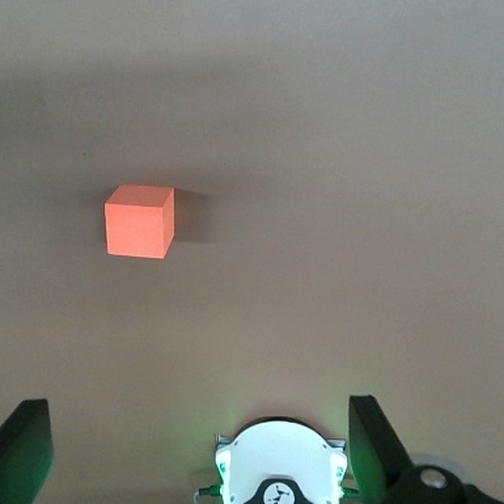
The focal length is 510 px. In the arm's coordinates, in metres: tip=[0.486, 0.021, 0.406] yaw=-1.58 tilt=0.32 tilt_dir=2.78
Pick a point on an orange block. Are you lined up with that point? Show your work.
Orange block: at (139, 211)
Going straight down, the gripper lands at: (263, 120)
Gap right in the picture ≈ -0.124 m
Gap up in the picture ≈ -0.083 m
Picture right, in the arm's axes = (cos(yaw), sin(yaw)) = (cos(-1.58), sin(-1.58)) = (-0.009, -1.000)
Picture up, in the arm's axes = (-sin(yaw), cos(yaw)) = (1.000, -0.009)
Move = gap right * picture right + gap up * picture up = -0.124 * (-0.009, -1.000) + (-0.083) * (1.000, -0.009) = (-0.082, 0.125) m
Target = tip + move = (0.486, 0.021) + (-0.082, 0.125) = (0.404, 0.146) m
Distance to move = sqrt((-0.082)^2 + 0.125^2) = 0.149 m
Lined up (within 0.02 m)? 0.149 >= 0.02, so no
